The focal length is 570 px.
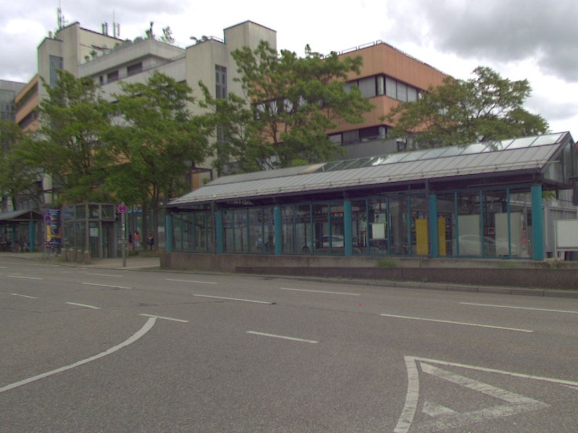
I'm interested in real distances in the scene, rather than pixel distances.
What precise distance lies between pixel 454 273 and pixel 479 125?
1217 cm

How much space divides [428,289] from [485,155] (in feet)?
19.9

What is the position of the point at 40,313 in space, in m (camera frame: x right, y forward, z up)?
(-4.11, 10.09, -1.59)

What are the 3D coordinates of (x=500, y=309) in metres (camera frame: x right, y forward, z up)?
(4.15, 10.67, -1.78)

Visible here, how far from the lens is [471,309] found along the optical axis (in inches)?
422

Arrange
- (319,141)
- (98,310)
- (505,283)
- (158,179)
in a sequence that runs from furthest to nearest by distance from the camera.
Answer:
(158,179) > (319,141) > (505,283) > (98,310)

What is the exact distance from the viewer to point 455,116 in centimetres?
3003

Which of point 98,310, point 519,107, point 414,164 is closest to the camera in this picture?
point 98,310

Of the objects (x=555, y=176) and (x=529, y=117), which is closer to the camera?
(x=555, y=176)

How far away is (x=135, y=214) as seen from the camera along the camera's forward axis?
44.4 meters

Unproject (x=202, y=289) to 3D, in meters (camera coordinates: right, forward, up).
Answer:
(-2.19, 15.04, -1.84)

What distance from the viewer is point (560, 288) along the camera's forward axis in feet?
46.0

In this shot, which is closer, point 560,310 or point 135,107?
point 560,310

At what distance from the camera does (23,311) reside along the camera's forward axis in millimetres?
10450

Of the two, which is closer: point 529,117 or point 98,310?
point 98,310

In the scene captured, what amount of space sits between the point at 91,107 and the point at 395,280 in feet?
102

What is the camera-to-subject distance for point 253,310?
34.7 feet

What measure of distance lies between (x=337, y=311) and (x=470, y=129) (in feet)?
62.4

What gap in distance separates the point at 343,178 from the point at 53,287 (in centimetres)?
1067

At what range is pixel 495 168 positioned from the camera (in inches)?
686

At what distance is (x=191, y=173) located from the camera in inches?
1951

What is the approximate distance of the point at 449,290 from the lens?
15831mm

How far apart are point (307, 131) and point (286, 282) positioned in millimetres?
18226
